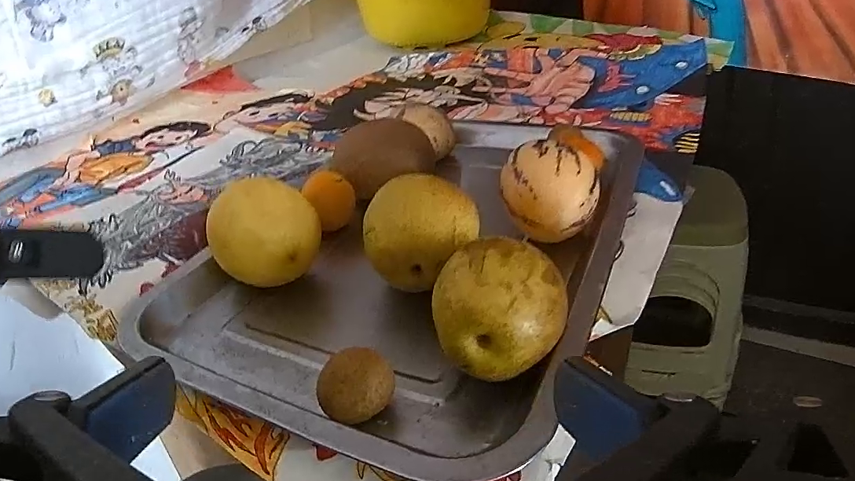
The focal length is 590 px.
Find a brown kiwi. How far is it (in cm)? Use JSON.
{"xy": [355, 383], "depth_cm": 20.4}
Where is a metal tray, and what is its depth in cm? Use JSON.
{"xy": [250, 346], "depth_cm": 26.1}
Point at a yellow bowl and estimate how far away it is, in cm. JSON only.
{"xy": [442, 10], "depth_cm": 69.0}
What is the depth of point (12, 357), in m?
0.520
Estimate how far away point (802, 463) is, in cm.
6.7
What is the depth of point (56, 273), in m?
0.178
